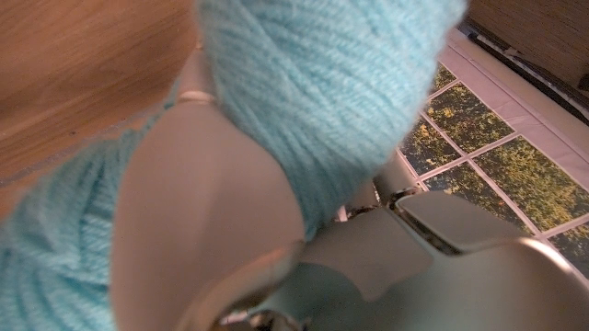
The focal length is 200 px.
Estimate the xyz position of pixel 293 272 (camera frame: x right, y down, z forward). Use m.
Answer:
(0.001, 0.028, 0.061)

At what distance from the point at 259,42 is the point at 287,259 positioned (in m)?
0.065

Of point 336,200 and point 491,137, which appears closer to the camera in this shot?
point 336,200

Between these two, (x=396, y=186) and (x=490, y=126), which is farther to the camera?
(x=490, y=126)

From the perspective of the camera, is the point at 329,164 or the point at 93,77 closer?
the point at 329,164

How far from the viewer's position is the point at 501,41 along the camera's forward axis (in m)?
1.382

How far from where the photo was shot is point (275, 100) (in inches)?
2.77

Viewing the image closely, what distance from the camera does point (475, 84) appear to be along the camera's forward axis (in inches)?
23.07

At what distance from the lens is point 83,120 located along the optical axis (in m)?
0.411

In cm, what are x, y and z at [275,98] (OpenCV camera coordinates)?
(-0.5, -2.3, 7.0)

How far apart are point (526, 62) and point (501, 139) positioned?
4.496 feet

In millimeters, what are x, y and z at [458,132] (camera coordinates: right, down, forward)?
(454, -94, 551)

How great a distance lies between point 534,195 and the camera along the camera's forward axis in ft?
1.449

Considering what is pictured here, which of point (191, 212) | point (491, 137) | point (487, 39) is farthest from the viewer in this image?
point (487, 39)

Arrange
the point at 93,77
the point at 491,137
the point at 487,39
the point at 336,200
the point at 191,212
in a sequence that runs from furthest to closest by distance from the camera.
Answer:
1. the point at 487,39
2. the point at 491,137
3. the point at 93,77
4. the point at 336,200
5. the point at 191,212

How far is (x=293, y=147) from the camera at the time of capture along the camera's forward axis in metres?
0.072

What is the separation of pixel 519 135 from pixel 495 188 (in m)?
0.152

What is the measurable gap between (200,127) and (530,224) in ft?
2.116

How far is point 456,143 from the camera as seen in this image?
53.9 cm

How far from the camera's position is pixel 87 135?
0.436 meters

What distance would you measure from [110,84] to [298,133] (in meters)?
0.472

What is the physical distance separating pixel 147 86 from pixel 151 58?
58 mm

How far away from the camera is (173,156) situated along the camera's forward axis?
67 mm
